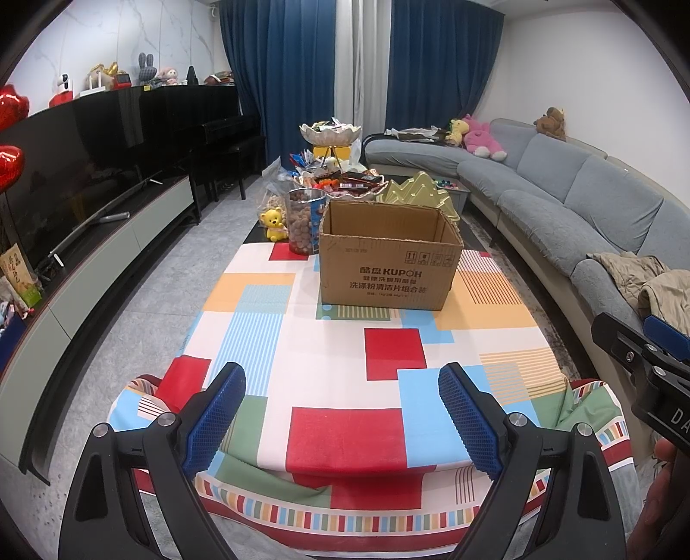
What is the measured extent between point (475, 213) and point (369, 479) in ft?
6.695

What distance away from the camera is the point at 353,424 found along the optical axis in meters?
0.320

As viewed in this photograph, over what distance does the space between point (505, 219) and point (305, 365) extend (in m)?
1.414

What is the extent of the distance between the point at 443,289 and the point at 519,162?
2.120 meters

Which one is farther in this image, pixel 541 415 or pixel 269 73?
pixel 269 73

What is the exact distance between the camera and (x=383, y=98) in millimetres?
2180

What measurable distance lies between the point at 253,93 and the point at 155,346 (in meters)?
2.571

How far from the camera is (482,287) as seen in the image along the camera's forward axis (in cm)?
54.5

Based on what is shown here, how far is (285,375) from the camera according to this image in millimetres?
377

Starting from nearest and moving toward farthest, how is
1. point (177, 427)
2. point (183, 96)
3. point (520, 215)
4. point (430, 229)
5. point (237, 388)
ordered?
1. point (177, 427)
2. point (237, 388)
3. point (430, 229)
4. point (520, 215)
5. point (183, 96)

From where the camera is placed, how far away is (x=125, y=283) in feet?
3.660

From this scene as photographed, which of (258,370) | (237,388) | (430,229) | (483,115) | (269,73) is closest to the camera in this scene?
(237,388)

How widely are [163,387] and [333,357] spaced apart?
29.0 cm

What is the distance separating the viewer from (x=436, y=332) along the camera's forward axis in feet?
1.455

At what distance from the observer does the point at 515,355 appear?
396mm

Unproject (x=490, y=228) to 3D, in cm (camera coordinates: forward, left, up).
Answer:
(157.7, -101.9, 44.4)

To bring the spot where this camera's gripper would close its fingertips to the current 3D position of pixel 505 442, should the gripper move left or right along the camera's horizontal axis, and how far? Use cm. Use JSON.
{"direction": "right", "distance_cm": 5.0}

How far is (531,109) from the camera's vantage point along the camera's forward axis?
1605 millimetres

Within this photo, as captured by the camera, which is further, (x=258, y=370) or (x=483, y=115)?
(x=483, y=115)

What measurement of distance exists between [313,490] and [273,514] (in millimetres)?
68

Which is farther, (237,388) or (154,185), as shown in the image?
(154,185)

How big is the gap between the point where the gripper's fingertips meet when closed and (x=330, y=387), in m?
0.254

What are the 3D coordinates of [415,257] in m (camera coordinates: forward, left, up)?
(0.405, -0.116, 0.056)

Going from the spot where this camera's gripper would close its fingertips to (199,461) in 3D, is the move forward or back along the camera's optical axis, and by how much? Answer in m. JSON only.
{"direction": "back", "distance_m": 0.070}

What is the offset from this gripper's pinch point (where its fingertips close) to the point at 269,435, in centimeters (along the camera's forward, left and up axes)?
(17.2, 9.5, -15.2)

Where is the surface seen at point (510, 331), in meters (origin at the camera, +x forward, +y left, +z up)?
(0.443, -0.332, -0.075)

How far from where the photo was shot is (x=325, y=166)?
3.460ft
